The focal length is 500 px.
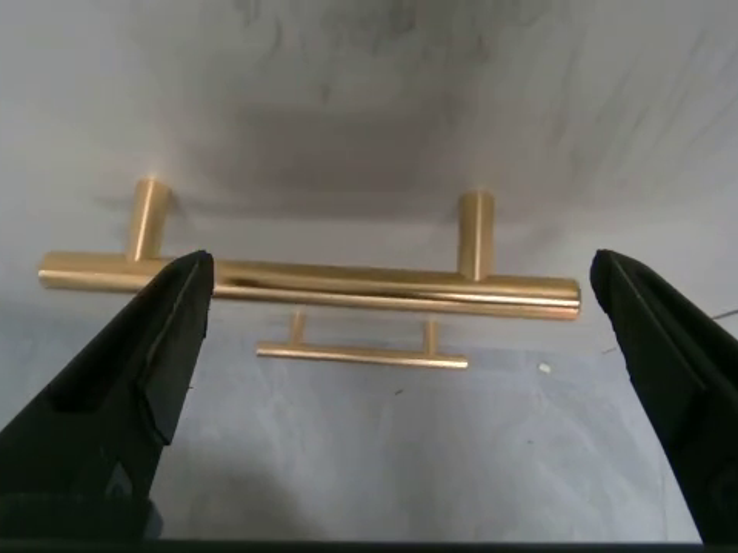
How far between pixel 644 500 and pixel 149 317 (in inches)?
20.39

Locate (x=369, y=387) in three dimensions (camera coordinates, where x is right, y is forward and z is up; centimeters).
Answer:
(0.1, 50.2, -11.1)

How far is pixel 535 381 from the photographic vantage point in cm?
49.7

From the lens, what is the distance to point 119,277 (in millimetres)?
147

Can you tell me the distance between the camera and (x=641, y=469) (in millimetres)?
473

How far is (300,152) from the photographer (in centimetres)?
13.7

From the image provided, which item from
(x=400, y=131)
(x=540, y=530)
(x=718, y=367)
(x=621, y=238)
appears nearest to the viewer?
(x=718, y=367)

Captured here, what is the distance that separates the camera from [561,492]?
18.54 inches

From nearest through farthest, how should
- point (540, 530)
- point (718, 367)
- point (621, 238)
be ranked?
point (718, 367) → point (621, 238) → point (540, 530)

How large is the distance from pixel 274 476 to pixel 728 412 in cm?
46.7

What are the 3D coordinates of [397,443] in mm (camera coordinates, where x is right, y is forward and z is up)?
(28, 488, -161)

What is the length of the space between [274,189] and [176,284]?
0.209 ft

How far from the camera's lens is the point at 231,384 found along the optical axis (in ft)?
1.672

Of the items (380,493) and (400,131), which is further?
(380,493)

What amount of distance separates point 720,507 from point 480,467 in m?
0.431

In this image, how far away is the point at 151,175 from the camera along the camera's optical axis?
156 mm

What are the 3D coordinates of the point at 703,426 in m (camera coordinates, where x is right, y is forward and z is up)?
(0.054, 0.081, -0.024)

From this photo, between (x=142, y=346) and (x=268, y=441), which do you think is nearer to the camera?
(x=142, y=346)

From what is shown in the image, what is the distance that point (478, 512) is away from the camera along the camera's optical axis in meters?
0.469

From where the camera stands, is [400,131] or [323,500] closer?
[400,131]

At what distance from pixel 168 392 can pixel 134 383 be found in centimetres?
1.3

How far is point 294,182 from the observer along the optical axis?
152 millimetres
